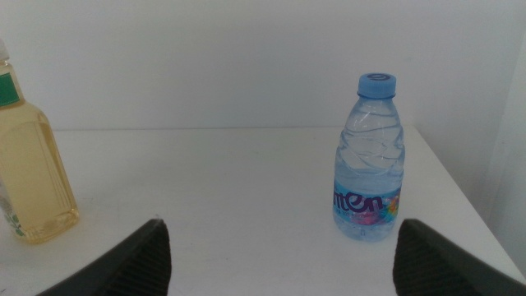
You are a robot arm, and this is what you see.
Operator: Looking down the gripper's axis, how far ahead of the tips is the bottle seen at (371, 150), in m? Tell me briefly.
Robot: To be level with the bottle seen at (371, 150), the gripper must still advance 0.210 meters.
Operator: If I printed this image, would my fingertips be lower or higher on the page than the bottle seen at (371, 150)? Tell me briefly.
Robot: In the image, the fingertips appear lower than the bottle seen at (371, 150).
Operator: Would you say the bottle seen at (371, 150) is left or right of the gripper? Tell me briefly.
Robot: For alignment with the bottle seen at (371, 150), the direction of travel is right.
